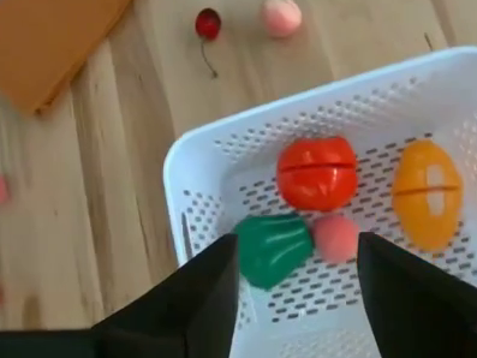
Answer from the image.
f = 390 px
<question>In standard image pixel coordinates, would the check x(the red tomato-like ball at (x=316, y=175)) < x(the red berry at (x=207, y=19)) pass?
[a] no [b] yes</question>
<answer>[a] no</answer>
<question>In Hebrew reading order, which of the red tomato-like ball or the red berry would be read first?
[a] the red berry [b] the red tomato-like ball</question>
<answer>[b] the red tomato-like ball</answer>
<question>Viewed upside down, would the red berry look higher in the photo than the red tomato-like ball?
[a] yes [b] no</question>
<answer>[b] no</answer>
